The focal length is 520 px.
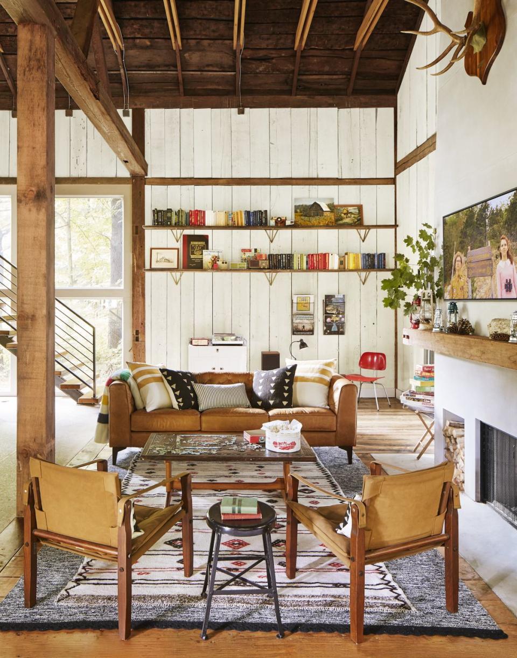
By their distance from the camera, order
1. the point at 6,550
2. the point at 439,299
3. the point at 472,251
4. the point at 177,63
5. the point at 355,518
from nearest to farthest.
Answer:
the point at 355,518, the point at 6,550, the point at 472,251, the point at 439,299, the point at 177,63

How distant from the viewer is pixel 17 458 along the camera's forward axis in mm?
3479

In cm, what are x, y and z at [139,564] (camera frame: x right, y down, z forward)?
(-68, 135, 301)

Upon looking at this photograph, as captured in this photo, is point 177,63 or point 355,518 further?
point 177,63

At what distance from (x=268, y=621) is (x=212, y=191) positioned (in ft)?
22.5

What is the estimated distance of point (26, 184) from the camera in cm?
352

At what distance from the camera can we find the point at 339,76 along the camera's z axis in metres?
7.96

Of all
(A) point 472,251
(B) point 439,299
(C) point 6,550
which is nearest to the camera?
(C) point 6,550

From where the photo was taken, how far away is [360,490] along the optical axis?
417cm

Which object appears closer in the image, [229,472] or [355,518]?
[355,518]

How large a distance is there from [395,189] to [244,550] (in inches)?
259

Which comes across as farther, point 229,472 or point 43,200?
point 229,472

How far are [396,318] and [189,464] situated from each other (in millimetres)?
4628

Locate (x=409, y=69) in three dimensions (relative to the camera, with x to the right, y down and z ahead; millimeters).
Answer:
(2170, -3729, 7531)

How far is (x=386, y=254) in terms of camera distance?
325 inches

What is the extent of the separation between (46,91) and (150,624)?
3329 mm

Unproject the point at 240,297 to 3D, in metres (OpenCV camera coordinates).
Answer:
(-0.29, -0.49, 8.30)

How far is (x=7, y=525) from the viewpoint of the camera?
3.57 meters

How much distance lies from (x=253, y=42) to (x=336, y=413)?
550cm

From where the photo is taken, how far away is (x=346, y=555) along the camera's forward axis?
232cm

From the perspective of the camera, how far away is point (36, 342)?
139 inches

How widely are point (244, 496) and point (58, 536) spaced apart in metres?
1.79

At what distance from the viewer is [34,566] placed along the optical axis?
2541 millimetres
